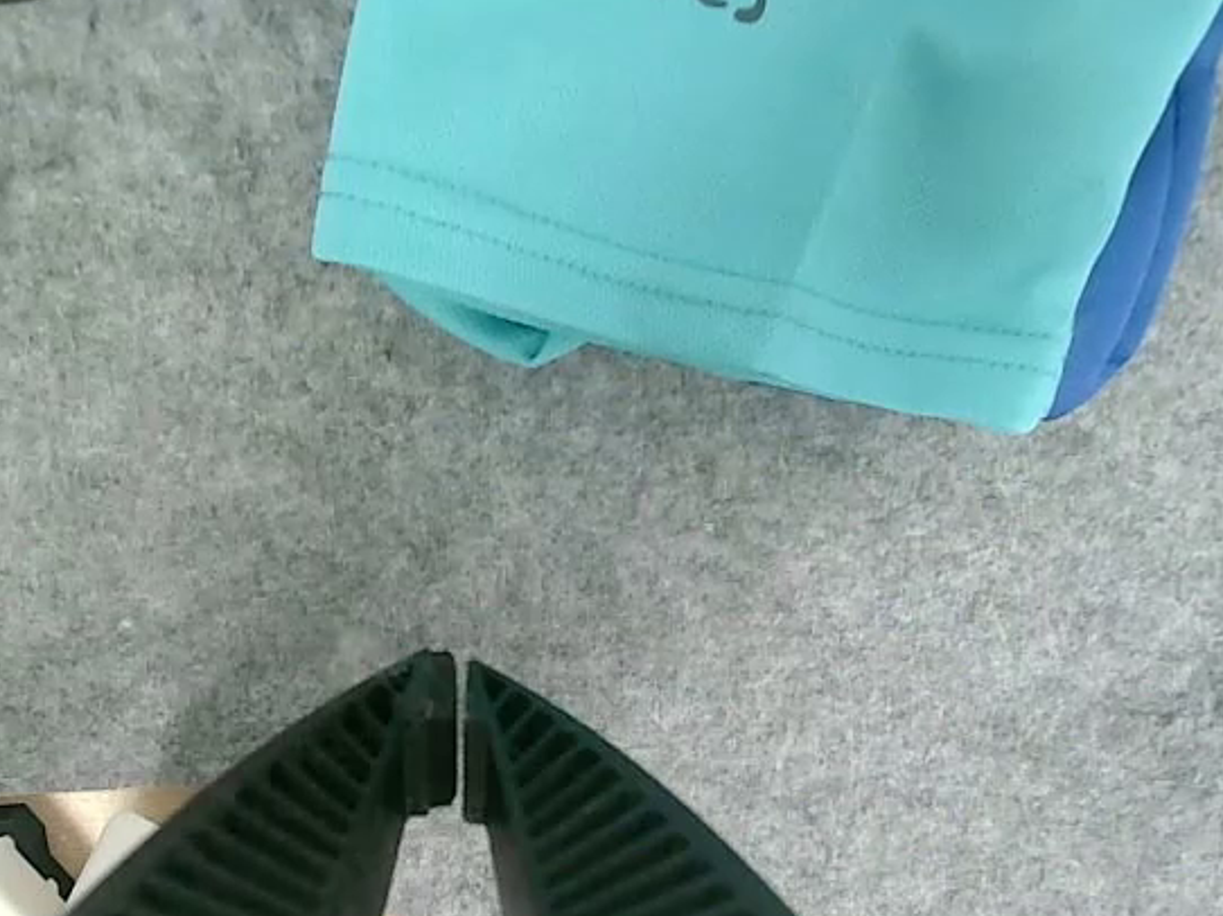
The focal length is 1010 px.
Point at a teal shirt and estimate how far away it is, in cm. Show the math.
Position in the image: (817, 183)
Endpoints: (321, 203), (1120, 203)
Size in the image = 1120 - 321 = 799 px
Actual size ≈ 13.9 cm
Depth = focal length · actual size / size in the image = 1010 · 13.9 / 799 = 17.6 cm
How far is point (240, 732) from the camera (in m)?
0.24
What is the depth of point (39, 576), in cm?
23.0
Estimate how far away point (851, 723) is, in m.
0.26
